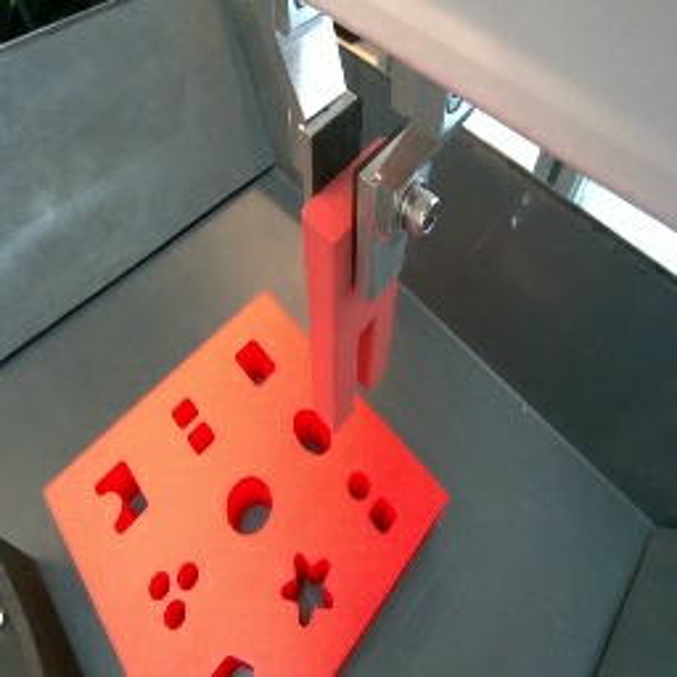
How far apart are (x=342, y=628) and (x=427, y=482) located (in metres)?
0.106

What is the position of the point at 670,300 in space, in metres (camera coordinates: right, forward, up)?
(0.237, 0.286, 0.020)

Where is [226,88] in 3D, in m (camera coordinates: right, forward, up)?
(-0.139, 0.544, 0.248)

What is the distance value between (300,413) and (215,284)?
19.2 cm

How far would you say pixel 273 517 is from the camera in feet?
1.047

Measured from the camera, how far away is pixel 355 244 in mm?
133

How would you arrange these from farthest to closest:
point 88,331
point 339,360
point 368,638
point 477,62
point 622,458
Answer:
point 88,331 > point 622,458 > point 368,638 > point 339,360 > point 477,62

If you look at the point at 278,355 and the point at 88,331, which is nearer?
the point at 278,355

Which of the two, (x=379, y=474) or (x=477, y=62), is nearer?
(x=477, y=62)

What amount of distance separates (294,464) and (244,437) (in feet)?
0.153

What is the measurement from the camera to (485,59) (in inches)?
2.64

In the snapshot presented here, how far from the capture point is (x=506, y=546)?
36.2 cm

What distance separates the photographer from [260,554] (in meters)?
0.307

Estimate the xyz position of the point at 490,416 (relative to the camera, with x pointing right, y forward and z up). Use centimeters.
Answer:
(16.3, 41.9, -6.0)

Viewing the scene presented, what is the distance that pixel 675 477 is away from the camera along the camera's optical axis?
33.9cm

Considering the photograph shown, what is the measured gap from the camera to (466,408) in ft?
1.386

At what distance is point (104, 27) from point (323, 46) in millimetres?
473

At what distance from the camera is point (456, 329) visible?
0.460 metres

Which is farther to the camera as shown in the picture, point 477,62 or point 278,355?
point 278,355

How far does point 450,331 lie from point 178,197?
0.354 meters

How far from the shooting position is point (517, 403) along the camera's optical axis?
0.427m

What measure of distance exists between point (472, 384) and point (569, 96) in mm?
396

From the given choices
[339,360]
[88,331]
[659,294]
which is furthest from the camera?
[88,331]
